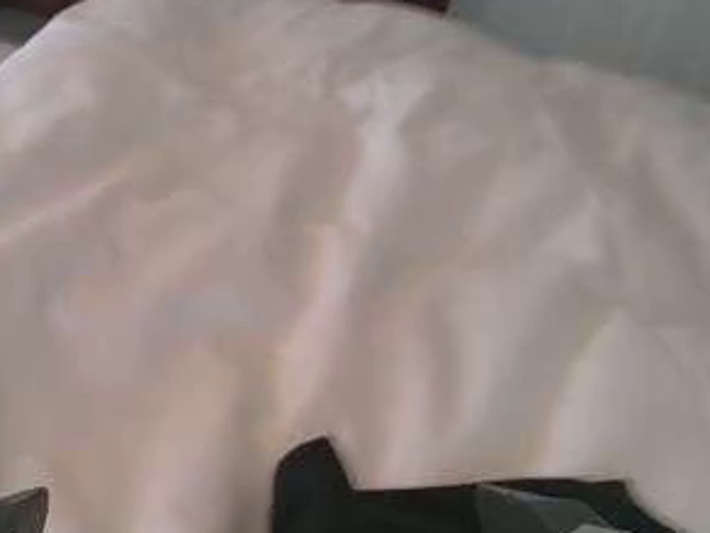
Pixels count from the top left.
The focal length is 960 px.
Tell me how far into the scene pixel (511, 93) sits, measured from the camera. Give it in cm. Roughly is fine. Just the number. Answer: 104
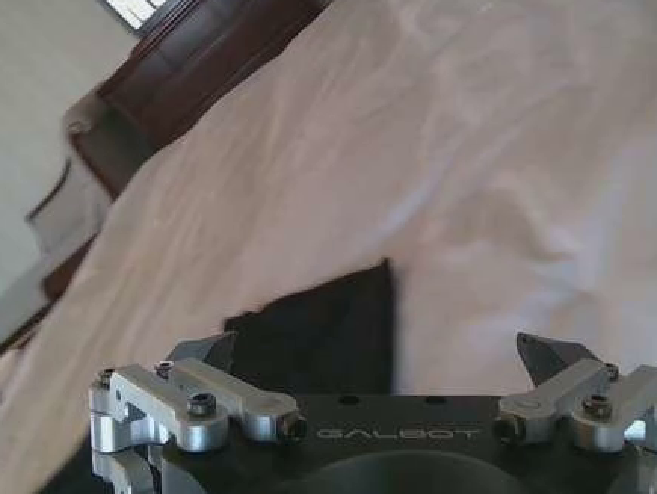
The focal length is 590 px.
Tell me how far into the scene pixel (348, 289) sits, measured from the camera. Give it in cm. Roughly is fine. Just the number. Answer: 48
